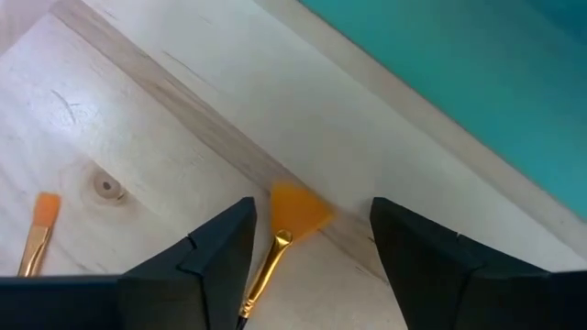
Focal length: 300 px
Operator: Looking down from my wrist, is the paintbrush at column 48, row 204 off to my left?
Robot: Yes
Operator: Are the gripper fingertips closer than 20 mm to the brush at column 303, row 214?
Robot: Yes
